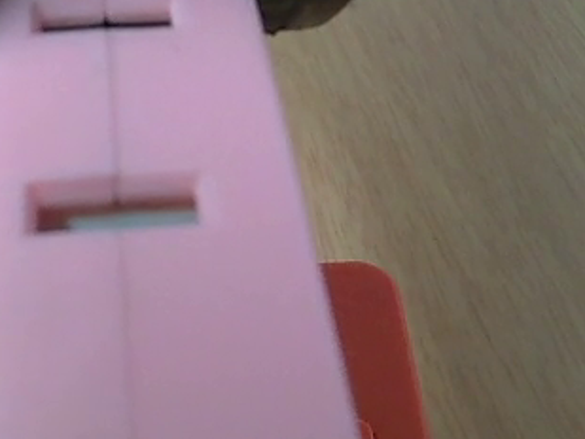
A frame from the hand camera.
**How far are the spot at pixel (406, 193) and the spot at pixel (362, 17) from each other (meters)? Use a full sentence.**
The straight-line distance between the spot at pixel (406, 193) and the spot at pixel (362, 17) is 0.082 metres.

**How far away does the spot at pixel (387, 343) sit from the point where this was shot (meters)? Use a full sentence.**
The depth of the spot at pixel (387, 343) is 0.094 metres.

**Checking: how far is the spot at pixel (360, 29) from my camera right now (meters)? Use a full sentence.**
In camera coordinates, the spot at pixel (360, 29) has a depth of 0.270 metres.

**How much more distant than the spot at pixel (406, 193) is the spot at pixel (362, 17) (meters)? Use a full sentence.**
The spot at pixel (362, 17) sits deeper in the scene than the spot at pixel (406, 193), by 0.050 metres.

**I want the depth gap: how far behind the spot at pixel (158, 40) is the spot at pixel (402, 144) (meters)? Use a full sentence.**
The camera's distance to the spot at pixel (402, 144) is greater than its distance to the spot at pixel (158, 40) by 0.195 metres.

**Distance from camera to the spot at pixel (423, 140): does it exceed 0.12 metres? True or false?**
True

